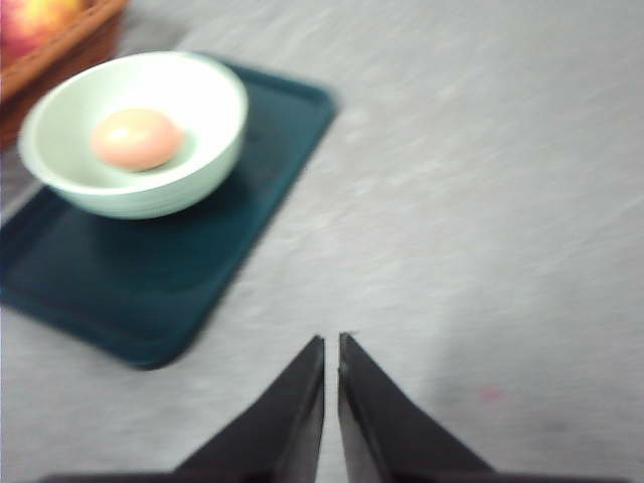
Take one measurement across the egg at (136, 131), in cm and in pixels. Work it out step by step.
Physical span: about 4.4 cm
Edge pixels: (136, 108), (136, 169)
Span in the image = 169 - 108 = 61 px
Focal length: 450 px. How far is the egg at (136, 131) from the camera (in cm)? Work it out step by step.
Distance = focal length * physical span / span in the image = 450 * 4.4 / 61 = 32.5 cm
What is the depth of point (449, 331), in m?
0.28
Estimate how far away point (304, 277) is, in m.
0.30
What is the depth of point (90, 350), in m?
0.27
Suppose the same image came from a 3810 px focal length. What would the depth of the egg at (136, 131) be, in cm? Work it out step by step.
Distance = focal length * physical span / span in the image = 3810 * 4.4 / 61 = 274.8 cm
